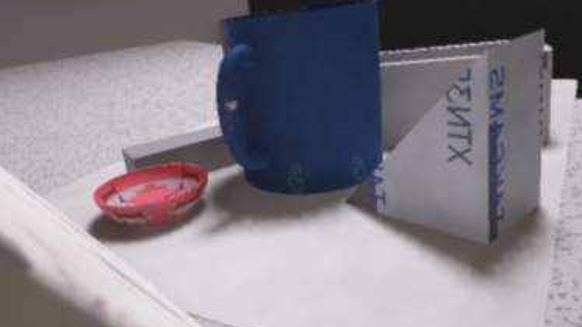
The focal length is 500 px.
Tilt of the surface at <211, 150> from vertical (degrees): 0
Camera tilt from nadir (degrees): 71
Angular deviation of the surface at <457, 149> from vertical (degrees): 0
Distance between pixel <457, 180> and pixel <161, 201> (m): 0.139
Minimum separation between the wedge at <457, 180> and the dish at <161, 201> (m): 0.075
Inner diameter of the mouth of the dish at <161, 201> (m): 0.063
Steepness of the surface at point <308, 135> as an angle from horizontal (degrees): 88
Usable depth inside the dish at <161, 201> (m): 0.013
